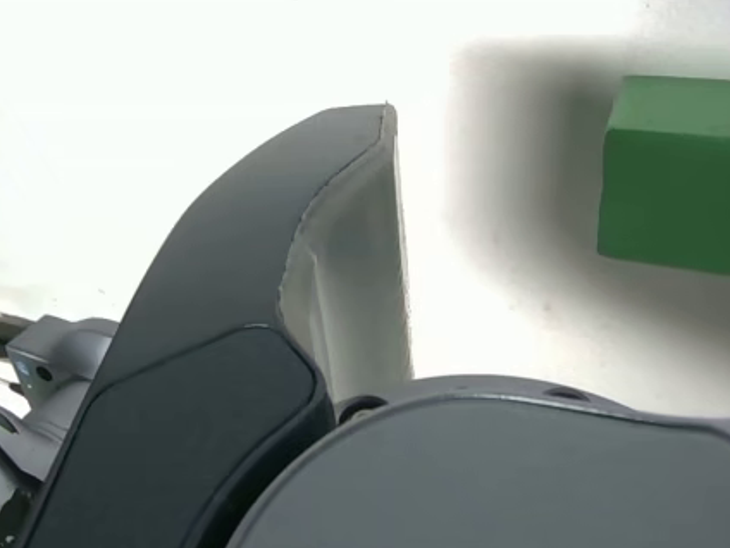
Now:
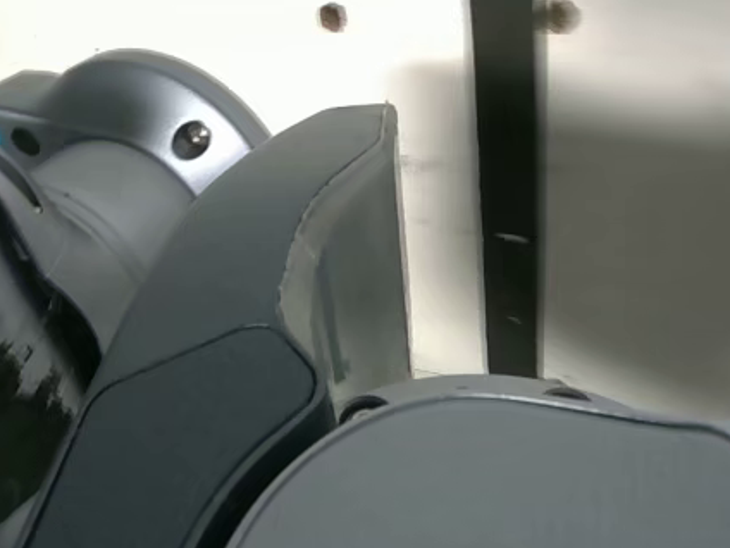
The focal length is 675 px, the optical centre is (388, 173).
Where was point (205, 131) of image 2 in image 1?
hidden
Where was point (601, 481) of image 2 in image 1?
on the gripper
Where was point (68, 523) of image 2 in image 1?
on the gripper
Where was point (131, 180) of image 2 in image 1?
hidden
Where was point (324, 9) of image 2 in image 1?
hidden
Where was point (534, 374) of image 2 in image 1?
hidden
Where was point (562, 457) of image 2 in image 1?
on the gripper
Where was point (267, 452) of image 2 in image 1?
on the gripper
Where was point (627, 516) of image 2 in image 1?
on the gripper
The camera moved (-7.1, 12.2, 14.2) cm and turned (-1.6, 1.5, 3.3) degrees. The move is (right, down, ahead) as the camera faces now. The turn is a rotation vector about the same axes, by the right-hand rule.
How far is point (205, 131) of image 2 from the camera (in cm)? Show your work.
Match in image 1: hidden, so can't triangulate
Depth ~ 21.6 cm
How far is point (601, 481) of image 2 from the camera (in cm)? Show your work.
Match in image 1: it moves with the camera, so can't triangulate
Depth ~ 5.4 cm
